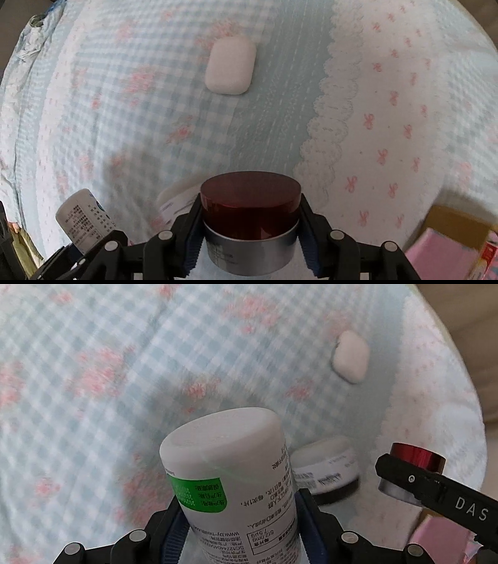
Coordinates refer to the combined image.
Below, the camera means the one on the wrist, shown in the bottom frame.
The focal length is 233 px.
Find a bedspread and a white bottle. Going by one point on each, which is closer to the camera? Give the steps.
Bedspread: at (94, 354), depth ≈ 14.1 cm
White bottle: at (235, 497), depth ≈ 7.5 cm
Depths: 7.5 < 14.1
Answer: white bottle
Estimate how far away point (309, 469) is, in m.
0.175
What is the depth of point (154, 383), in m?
0.157
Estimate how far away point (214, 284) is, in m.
0.180
